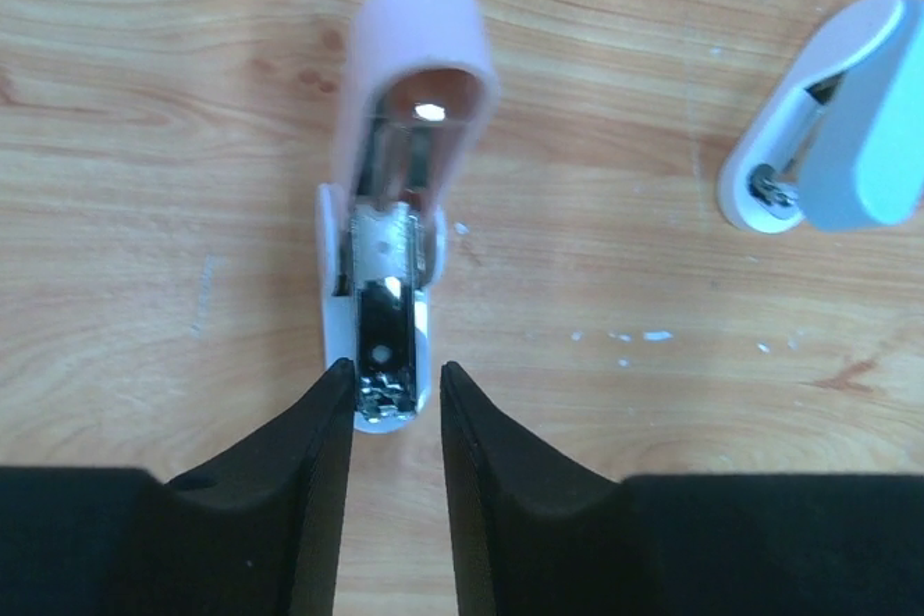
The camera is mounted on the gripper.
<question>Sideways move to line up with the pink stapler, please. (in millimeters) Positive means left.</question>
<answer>-4</answer>
